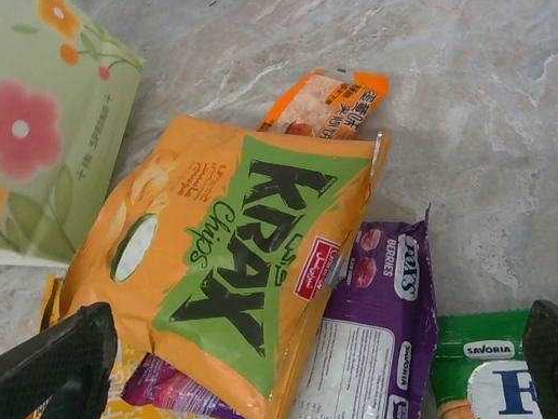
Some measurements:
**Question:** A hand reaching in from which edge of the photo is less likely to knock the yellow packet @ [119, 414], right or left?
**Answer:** Right

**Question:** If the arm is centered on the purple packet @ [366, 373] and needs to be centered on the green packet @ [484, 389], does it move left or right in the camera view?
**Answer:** Right

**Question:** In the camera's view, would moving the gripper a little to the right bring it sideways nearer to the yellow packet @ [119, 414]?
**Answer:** No

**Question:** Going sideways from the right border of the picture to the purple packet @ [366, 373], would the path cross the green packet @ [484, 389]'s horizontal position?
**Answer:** Yes

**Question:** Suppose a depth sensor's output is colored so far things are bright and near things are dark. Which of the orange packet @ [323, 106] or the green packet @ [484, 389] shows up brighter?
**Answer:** The orange packet

